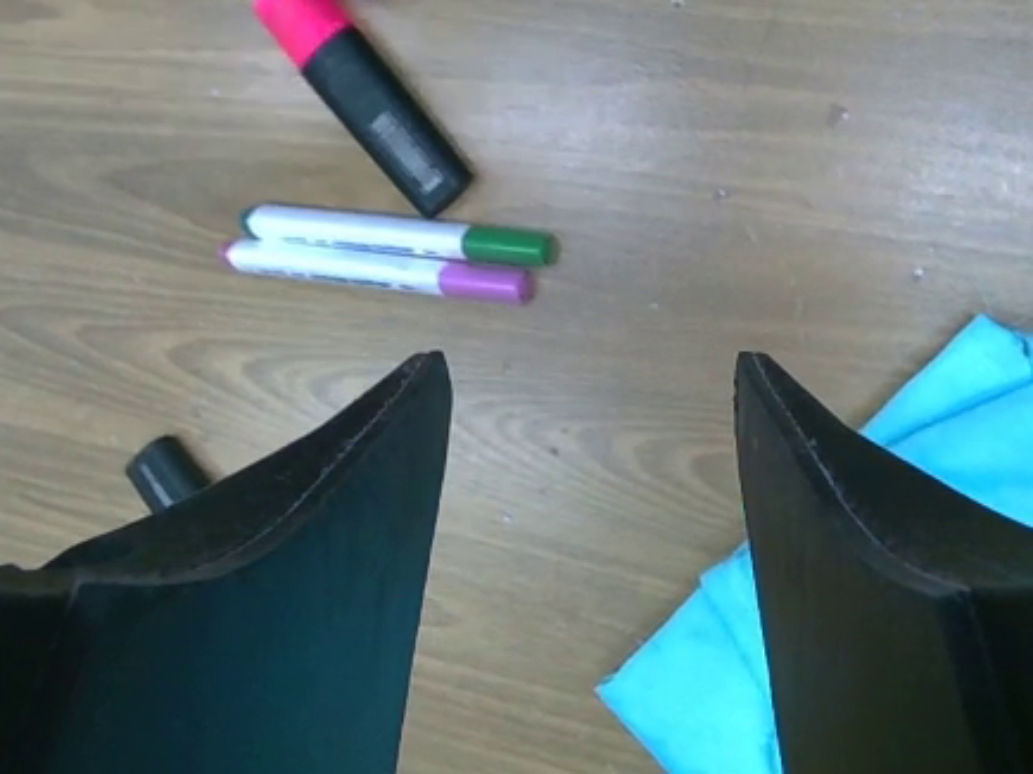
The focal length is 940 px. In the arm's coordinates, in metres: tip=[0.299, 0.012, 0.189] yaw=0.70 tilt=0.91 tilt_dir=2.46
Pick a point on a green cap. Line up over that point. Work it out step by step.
Green cap: at (485, 245)
Spot straight below the gripper: (735, 315)
Gap right in the picture: about -0.086 m
Gap up in the picture: about 0.025 m
Picture right, in the arm's axes = (cos(yaw), sin(yaw)) = (cos(0.70), sin(0.70)) = (0.765, 0.644)
Picture up, in the arm's axes = (-sin(yaw), cos(yaw)) = (-0.644, 0.765)
Move = gap right * picture right + gap up * picture up = -0.086 * (0.765, 0.644) + 0.025 * (-0.644, 0.765) = (-0.082, -0.036) m
New position = tip + move = (0.299, 0.012) + (-0.082, -0.036) = (0.217, -0.024) m
Length of the move = sqrt((-0.082)^2 + (-0.036)^2) = 0.090 m
Lined up before the move (within 0.02 m)? 0.090 >= 0.02, so no
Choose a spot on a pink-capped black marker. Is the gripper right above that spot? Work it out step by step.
Pink-capped black marker: at (300, 10)
Spot straight below the gripper: (735, 315)
Gap right in the picture: about -0.154 m
Gap up in the picture: about 0.112 m
Picture right, in the arm's axes = (cos(yaw), sin(yaw)) = (cos(0.70), sin(0.70)) = (0.765, 0.644)
Picture up, in the arm's axes = (-sin(yaw), cos(yaw)) = (-0.644, 0.765)
Move = gap right * picture right + gap up * picture up = -0.154 * (0.765, 0.644) + 0.112 * (-0.644, 0.765) = (-0.190, -0.013) m
New position = tip + move = (0.299, 0.012) + (-0.190, -0.013) = (0.109, -0.001) m
Length of the move = sqrt((-0.190)^2 + (-0.013)^2) = 0.190 m
Lined up (within 0.02 m)? 0.190 >= 0.02, so no
